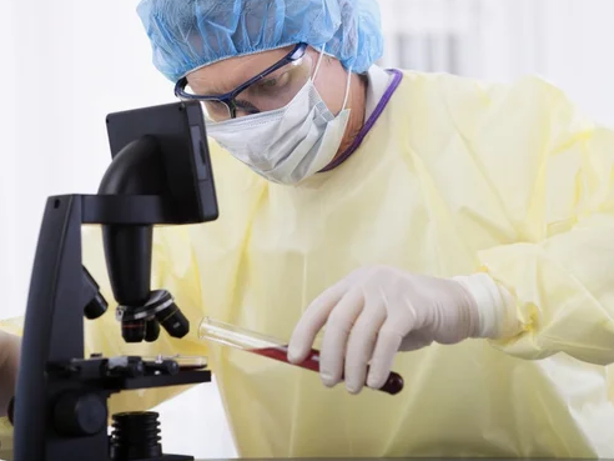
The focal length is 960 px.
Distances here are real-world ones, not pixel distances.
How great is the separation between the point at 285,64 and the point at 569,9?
1.47 m

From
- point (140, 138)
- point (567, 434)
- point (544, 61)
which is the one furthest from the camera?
point (544, 61)

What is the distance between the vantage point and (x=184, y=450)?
262 cm

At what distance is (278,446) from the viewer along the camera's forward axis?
4.92 feet

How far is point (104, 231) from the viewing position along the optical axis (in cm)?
100

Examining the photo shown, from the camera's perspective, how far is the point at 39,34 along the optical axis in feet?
8.95

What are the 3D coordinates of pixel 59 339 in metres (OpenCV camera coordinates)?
(-0.25, 0.11, 0.96)

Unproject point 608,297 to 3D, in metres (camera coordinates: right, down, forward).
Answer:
(0.36, 0.08, 1.13)

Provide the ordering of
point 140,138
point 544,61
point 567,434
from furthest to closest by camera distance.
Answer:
point 544,61 > point 567,434 > point 140,138

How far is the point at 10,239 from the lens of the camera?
9.05 feet

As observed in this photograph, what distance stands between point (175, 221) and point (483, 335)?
389 mm

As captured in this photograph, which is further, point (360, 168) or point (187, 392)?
point (187, 392)

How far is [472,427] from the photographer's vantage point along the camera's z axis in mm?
1362

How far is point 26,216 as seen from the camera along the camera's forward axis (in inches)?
108

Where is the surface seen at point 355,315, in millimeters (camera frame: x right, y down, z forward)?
(53, 93, 1050)

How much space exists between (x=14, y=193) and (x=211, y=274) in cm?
142

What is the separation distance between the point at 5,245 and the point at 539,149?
184 centimetres

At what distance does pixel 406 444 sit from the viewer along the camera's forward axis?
138 centimetres

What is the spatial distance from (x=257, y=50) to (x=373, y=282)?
436 millimetres

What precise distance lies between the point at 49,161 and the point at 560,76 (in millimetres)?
1435

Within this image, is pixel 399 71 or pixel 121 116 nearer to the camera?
pixel 121 116

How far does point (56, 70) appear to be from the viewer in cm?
272

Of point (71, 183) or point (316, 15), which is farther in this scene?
point (71, 183)
